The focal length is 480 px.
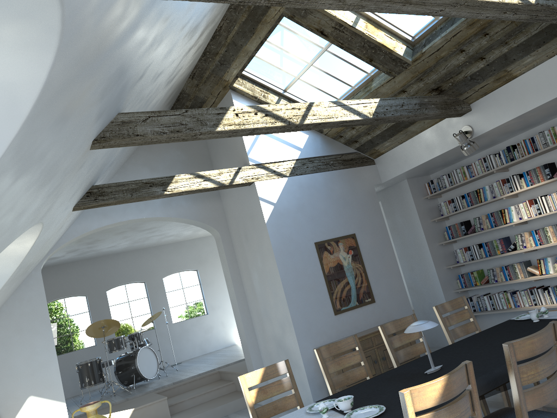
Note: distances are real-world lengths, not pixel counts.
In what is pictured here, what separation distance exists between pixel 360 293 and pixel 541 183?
2.80m

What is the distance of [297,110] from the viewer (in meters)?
4.84

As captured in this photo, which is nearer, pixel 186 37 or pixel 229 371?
pixel 186 37

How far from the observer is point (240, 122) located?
4.50 m

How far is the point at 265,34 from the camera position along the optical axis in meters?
5.74

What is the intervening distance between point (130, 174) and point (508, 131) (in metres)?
5.33

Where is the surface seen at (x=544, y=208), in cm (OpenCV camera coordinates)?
(352, -1, 639)

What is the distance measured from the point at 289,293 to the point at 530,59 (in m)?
3.96

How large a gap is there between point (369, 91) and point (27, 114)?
492cm

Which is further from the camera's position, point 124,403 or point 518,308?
point 124,403

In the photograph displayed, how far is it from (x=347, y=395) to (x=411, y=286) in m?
5.48

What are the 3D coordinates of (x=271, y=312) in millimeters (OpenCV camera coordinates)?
(-104, 1466, 6860)

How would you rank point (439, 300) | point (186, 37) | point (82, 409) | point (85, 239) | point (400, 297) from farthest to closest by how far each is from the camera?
point (85, 239)
point (439, 300)
point (400, 297)
point (82, 409)
point (186, 37)

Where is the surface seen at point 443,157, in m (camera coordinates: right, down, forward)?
(2.34, -0.74, 6.85)

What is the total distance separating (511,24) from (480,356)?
3.35 metres

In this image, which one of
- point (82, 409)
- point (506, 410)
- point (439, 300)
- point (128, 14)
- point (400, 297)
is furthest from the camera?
point (439, 300)

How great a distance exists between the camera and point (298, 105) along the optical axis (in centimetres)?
486

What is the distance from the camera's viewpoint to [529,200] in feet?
21.7

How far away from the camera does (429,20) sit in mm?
5404

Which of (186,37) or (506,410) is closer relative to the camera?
(506,410)

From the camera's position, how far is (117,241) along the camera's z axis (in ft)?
33.9

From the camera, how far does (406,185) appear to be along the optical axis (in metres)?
7.99

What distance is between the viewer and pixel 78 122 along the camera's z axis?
302 cm
